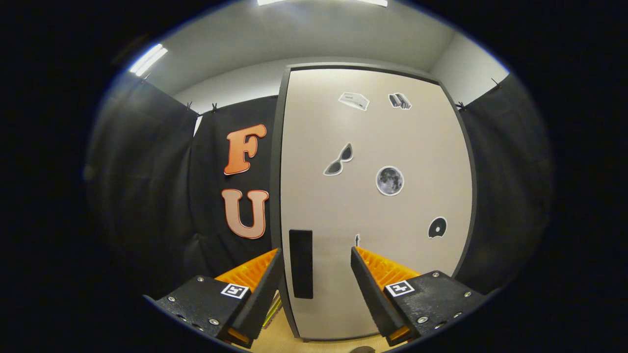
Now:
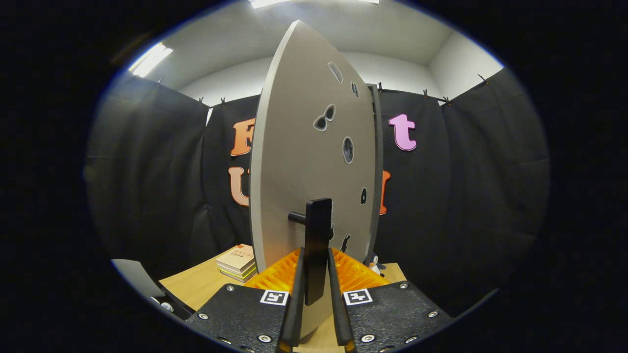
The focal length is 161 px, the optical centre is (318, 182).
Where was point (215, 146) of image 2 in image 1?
[205, 162]
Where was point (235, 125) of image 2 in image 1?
[229, 136]
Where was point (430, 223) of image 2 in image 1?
hidden
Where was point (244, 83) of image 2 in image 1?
[240, 88]
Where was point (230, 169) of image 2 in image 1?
[224, 192]
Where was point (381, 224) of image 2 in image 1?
hidden
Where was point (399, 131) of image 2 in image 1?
hidden
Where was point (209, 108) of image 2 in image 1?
[198, 115]
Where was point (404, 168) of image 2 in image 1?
hidden
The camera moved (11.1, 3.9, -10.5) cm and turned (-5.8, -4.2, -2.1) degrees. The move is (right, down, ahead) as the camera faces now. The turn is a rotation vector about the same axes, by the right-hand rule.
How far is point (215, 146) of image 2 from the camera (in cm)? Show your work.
Match in image 1: (205, 162)
Lens distortion: too large to triangulate
Depth by eye ≈ 94.8 cm
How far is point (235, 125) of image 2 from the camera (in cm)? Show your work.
Match in image 1: (229, 136)
Lens distortion: too large to triangulate
Depth by eye ≈ 93.5 cm
